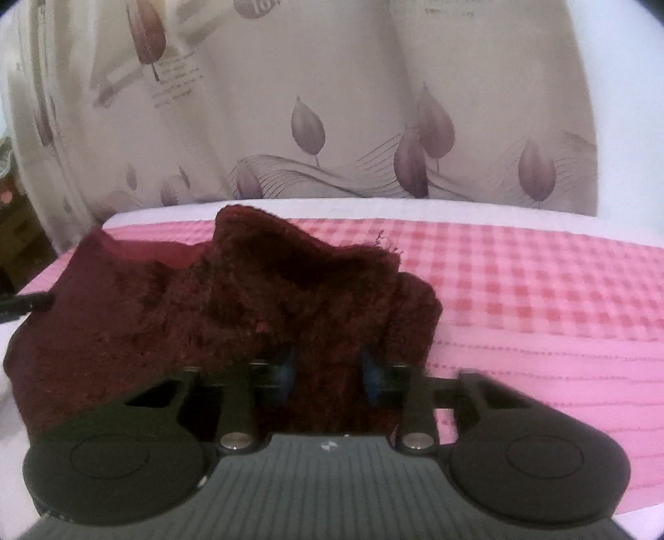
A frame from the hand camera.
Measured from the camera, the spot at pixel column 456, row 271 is 25 centimetres away.
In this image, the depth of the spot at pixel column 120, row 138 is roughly 55 centimetres.
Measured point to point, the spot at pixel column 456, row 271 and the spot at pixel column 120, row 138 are 73 centimetres apart.
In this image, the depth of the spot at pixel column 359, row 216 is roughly 37 centimetres.
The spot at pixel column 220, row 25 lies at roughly 33 centimetres from the camera.
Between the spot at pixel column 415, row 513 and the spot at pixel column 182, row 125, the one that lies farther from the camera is the spot at pixel column 182, row 125.
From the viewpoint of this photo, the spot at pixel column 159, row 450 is 5 centimetres away.
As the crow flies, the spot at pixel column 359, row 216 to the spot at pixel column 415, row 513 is 36 centimetres.
